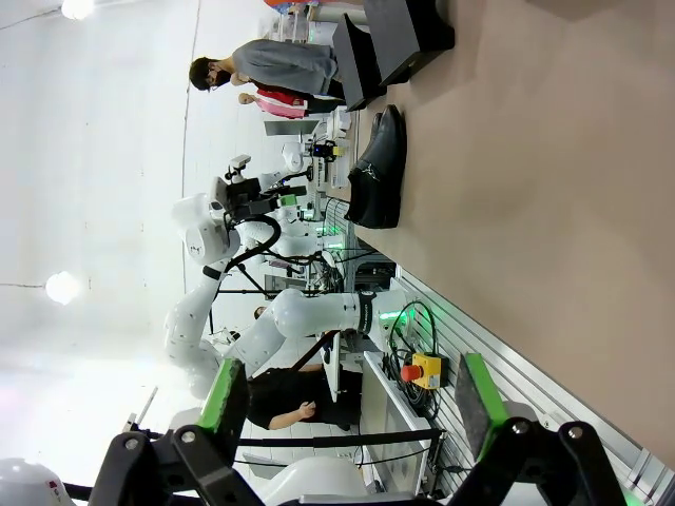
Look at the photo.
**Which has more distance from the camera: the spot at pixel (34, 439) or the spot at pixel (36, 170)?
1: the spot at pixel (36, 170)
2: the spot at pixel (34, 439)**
1

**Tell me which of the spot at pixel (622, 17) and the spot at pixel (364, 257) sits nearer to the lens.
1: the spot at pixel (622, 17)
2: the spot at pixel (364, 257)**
1

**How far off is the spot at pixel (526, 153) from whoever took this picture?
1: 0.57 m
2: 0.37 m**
2

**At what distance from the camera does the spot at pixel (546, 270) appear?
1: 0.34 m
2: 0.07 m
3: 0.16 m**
1

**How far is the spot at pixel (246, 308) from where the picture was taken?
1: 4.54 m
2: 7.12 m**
1

